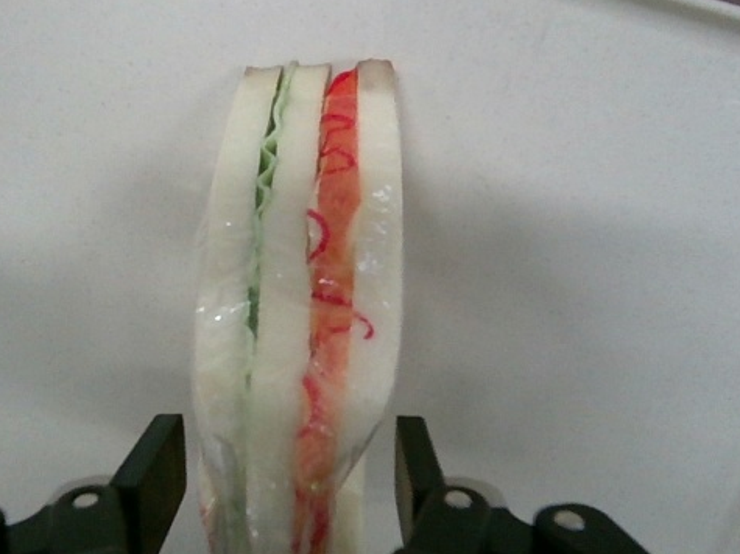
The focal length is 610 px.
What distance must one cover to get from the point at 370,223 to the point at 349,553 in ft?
0.266

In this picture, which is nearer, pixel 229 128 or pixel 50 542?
pixel 50 542

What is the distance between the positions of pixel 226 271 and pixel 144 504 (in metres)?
0.054

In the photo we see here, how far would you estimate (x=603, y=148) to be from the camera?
0.646 ft

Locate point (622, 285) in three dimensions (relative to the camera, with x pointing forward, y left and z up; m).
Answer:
(0.212, -0.086, -0.003)

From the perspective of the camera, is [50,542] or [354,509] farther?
[354,509]

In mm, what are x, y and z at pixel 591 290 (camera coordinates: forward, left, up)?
(212, -76, -4)

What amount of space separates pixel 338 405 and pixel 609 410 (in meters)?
0.133

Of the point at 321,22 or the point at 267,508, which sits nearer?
the point at 267,508

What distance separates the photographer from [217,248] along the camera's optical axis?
14.9 centimetres

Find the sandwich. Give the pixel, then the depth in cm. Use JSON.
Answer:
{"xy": [301, 318], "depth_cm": 14.2}

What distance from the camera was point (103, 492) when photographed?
0.117m

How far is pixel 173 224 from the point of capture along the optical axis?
0.200 m

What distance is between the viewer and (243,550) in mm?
136

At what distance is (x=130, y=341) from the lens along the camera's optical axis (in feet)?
0.697

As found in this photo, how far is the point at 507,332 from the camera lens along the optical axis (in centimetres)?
21.6

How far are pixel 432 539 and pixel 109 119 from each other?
0.158 m

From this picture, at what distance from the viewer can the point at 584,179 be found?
20.0cm
